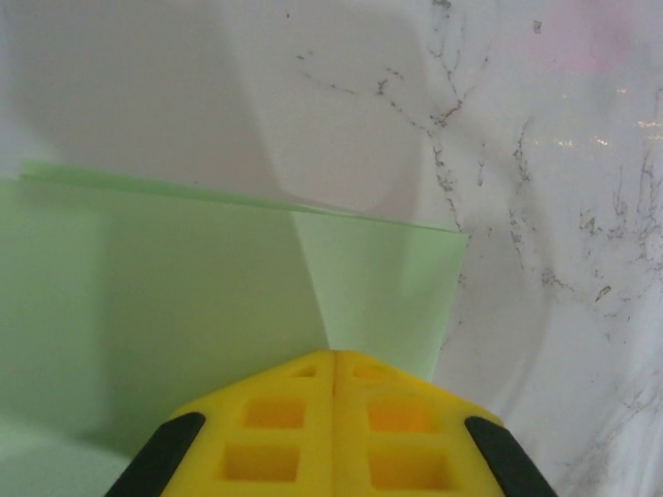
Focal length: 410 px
(1) What's the offset between my fingertips and the paper at 198,300, per axis of my own frame (centimeters)? Return JSON. Use signs: + is right and up and forward.
Solution: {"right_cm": -2.4, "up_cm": 3.0, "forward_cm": -1.2}
